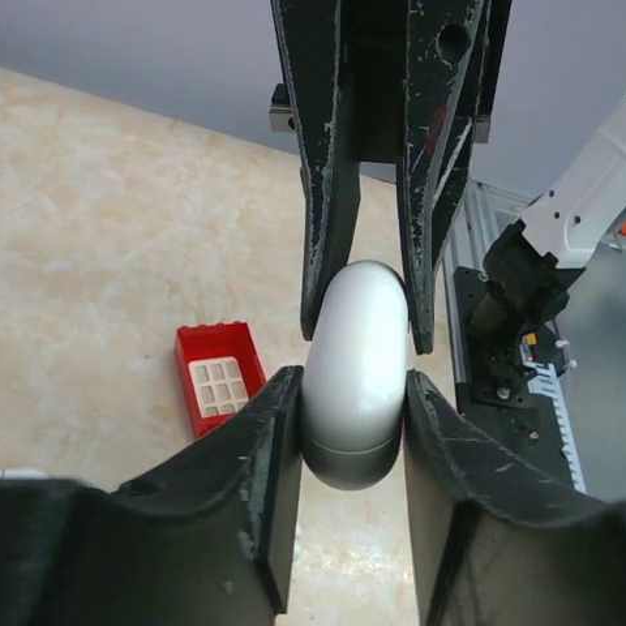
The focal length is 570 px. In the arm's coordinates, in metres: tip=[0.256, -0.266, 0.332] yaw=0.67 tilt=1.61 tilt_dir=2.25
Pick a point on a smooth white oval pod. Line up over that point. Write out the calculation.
Smooth white oval pod: pixel (354, 378)
Where the gripper would land: (349, 386)
Error right in the image: about -0.006 m
Error up in the image: about -0.013 m
Image right, in the arm's axes = (cos(yaw), sin(yaw)) = (cos(0.67), sin(0.67)) = (0.784, 0.621)
Image up, in the arm's axes = (-sin(yaw), cos(yaw)) = (-0.621, 0.784)
Move = error right * image right + error up * image up = -0.006 * (0.784, 0.621) + (-0.013) * (-0.621, 0.784) = (0.003, -0.014) m
New position = tip + move = (0.256, -0.266) + (0.003, -0.014) = (0.259, -0.280) m
Distance to move = sqrt(0.003^2 + (-0.014)^2) = 0.014 m
Already lined up (within 0.02 m)? 0.014 < 0.02, so yes
